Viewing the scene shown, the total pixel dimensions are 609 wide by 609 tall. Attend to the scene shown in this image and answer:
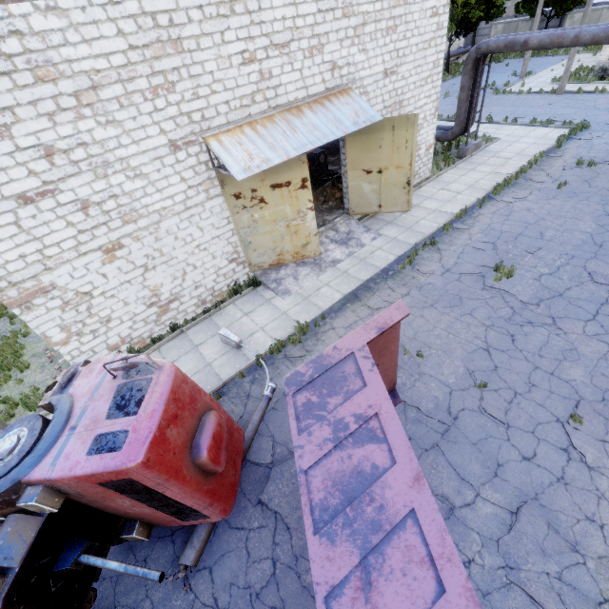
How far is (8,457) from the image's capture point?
5113 mm

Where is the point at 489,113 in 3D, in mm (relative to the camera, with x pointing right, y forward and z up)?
(14436, 23750, 14881)

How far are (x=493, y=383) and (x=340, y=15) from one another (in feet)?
39.5

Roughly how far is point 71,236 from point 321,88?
29.9ft

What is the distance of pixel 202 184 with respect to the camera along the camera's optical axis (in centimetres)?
941

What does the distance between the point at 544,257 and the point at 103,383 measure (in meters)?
13.4

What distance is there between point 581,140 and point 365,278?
1695 centimetres

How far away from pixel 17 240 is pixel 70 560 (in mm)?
6871

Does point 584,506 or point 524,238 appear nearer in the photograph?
point 584,506

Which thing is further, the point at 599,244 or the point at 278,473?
the point at 599,244

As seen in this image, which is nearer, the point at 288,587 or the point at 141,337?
the point at 288,587

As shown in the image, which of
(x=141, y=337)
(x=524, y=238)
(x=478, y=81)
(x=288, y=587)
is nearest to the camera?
(x=288, y=587)

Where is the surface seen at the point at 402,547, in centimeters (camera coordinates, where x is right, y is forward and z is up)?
(100, 313, -250)

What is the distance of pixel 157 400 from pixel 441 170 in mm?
18446

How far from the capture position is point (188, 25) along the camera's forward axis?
7.53 meters

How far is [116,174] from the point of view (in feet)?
26.0

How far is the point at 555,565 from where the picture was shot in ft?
16.6

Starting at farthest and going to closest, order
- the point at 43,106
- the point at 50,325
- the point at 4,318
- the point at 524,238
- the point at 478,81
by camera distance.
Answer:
the point at 478,81, the point at 4,318, the point at 524,238, the point at 50,325, the point at 43,106

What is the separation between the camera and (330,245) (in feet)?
42.8

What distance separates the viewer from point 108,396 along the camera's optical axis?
5.19m

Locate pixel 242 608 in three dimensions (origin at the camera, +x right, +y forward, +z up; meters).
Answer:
(-1.08, 5.28, -5.27)

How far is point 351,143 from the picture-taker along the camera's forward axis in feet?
39.9

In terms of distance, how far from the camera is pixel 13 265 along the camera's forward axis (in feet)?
24.3
